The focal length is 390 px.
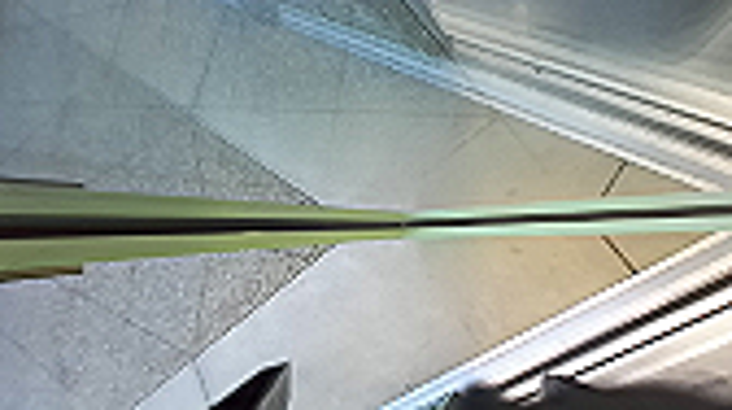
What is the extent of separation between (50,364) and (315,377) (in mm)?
1729

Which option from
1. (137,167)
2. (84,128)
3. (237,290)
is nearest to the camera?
(84,128)

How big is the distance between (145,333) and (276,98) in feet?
4.616

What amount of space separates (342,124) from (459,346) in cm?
83.6

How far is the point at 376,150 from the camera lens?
1.346 metres

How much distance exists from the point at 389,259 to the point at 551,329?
51.2 centimetres

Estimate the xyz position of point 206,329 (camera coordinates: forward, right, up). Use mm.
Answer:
(1820, -729, -577)

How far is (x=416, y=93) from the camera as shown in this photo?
0.949 meters

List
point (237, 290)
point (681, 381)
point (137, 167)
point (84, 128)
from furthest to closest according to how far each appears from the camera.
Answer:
point (237, 290), point (137, 167), point (84, 128), point (681, 381)

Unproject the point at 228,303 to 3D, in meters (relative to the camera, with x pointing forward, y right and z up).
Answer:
(1.752, -0.605, -0.438)

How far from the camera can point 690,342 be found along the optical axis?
85.0 cm

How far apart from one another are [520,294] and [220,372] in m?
1.322

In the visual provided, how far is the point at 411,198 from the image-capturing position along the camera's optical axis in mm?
1207

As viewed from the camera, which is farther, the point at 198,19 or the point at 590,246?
the point at 198,19

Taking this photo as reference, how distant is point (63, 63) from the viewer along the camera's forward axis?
47.00 inches

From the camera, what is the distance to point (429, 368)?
1236mm

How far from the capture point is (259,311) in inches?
62.80

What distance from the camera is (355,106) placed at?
1196 mm

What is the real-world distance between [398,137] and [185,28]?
100.7 cm

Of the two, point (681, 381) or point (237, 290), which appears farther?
point (237, 290)

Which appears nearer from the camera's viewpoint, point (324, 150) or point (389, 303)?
point (389, 303)

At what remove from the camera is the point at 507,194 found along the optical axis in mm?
1074

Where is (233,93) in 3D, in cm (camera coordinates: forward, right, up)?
(178.6, -59.7, 50.4)
